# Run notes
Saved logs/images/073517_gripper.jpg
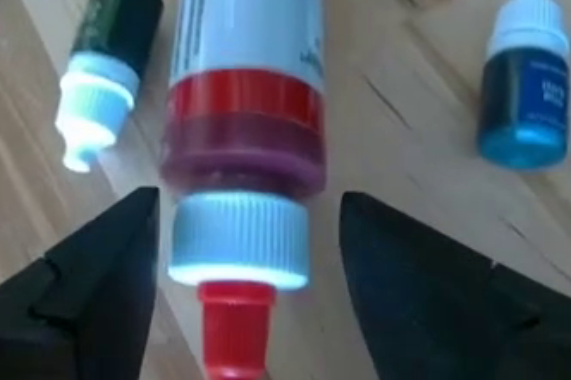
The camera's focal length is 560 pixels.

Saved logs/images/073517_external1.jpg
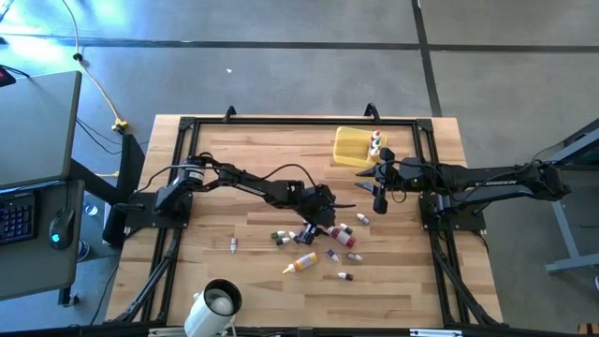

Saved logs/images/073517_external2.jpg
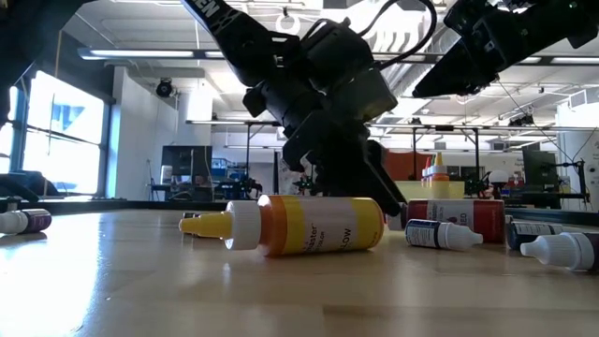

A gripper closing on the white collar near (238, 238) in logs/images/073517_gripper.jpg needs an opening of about 1.5cm.
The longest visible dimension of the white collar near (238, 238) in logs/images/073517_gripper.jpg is 2.3cm.
